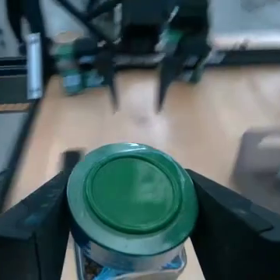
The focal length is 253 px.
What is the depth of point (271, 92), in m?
0.548
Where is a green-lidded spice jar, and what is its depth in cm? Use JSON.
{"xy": [131, 204], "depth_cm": 8.0}
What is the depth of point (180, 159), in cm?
43.1
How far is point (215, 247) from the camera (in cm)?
7.6
